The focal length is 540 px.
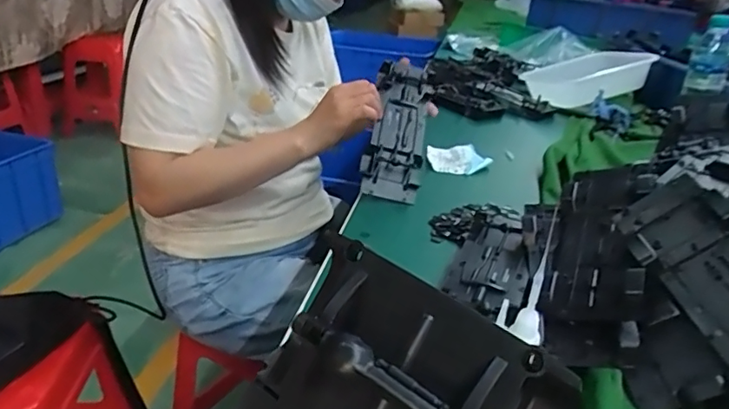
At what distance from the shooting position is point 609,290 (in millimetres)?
430

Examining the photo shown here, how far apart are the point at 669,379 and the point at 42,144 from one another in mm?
2208

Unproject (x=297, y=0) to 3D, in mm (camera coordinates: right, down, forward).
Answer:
(-92, -279, 743)

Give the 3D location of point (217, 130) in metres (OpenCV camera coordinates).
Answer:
(-0.191, -0.097, 0.707)

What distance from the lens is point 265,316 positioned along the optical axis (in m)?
0.756

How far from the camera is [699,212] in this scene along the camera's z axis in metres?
0.435

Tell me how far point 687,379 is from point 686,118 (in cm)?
43.3

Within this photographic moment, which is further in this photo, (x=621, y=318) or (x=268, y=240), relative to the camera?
(x=268, y=240)

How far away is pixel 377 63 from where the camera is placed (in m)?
2.153

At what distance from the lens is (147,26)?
0.650 meters

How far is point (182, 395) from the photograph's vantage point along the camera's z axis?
3.076ft

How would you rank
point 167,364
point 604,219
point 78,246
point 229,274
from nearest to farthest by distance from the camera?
point 604,219
point 229,274
point 167,364
point 78,246

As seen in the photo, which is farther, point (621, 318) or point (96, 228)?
point (96, 228)

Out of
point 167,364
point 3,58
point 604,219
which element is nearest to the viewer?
point 604,219

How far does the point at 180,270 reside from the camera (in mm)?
810

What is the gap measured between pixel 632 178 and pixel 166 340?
1.329m

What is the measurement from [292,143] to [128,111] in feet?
0.659

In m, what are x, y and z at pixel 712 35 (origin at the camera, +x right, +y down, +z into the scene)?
(0.575, -0.280, 0.898)

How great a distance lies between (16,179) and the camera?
74.07 inches

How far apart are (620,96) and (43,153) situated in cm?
191.7

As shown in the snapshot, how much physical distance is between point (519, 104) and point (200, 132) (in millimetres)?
703

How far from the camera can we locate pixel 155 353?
58.97 inches
